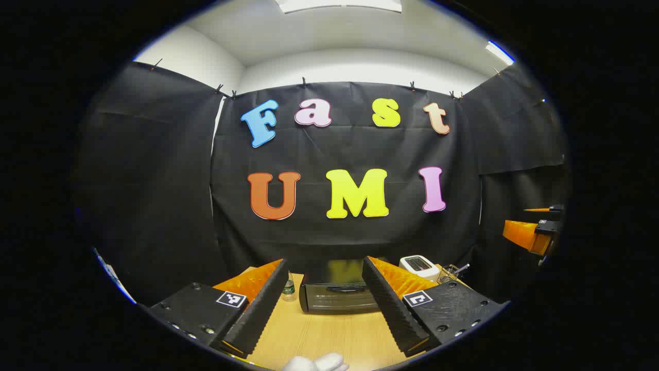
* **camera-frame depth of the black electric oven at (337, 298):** 416 millimeters
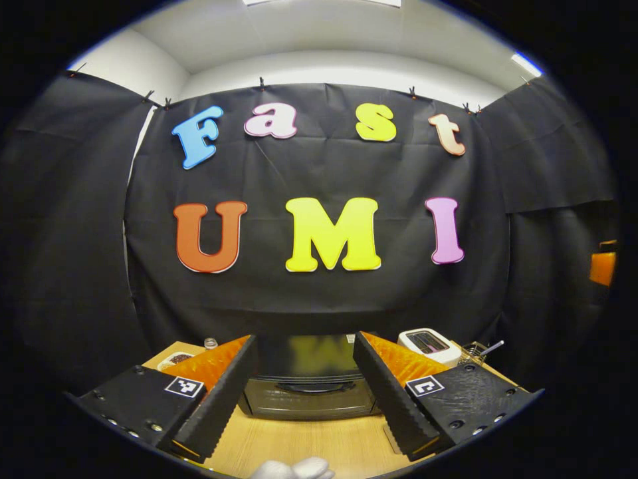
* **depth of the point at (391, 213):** 783 millimeters
